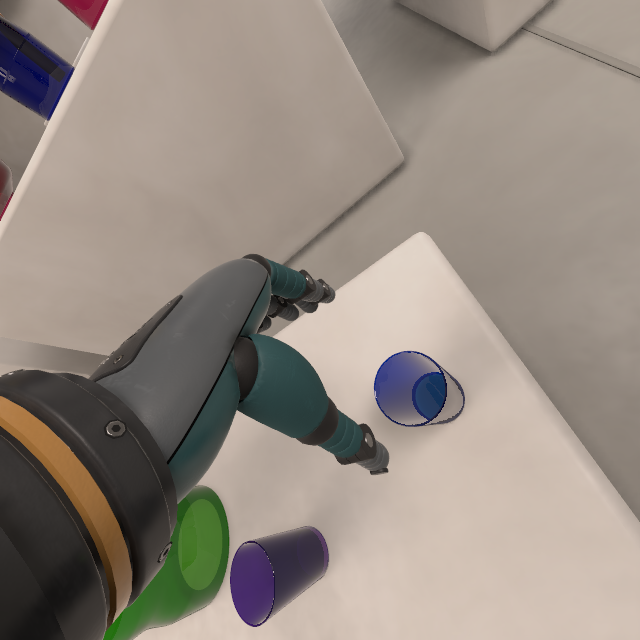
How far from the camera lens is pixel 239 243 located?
1.091 metres

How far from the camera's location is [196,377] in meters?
0.079

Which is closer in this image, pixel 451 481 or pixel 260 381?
pixel 260 381

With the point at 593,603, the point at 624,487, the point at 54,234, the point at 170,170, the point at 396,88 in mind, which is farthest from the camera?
the point at 396,88

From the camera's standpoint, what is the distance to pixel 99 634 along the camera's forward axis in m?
0.051

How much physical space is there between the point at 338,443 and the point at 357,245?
97.0cm

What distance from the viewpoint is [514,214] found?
29.50 inches

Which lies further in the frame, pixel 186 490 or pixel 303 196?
pixel 303 196

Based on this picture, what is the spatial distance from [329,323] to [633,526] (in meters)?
0.366

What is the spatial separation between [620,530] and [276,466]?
14.82 inches

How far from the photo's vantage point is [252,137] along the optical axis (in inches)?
32.02

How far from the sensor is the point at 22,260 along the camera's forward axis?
0.913 meters

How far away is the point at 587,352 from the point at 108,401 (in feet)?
2.582

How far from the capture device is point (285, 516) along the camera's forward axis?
0.410 metres

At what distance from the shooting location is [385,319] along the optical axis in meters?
0.407

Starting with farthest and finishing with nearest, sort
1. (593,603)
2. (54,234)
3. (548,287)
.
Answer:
(54,234), (548,287), (593,603)

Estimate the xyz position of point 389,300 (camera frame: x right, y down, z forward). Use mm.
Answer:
(98, -28, 412)

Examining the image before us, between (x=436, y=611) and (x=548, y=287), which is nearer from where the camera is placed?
(x=436, y=611)

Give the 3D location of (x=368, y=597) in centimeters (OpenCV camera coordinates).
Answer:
(5.3, 30.4, 31.9)

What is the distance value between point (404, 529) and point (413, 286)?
0.287 m

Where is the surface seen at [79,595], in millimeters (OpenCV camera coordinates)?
(-38, 43, 46)

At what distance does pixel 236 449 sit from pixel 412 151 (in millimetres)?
1065

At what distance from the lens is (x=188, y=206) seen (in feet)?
3.024
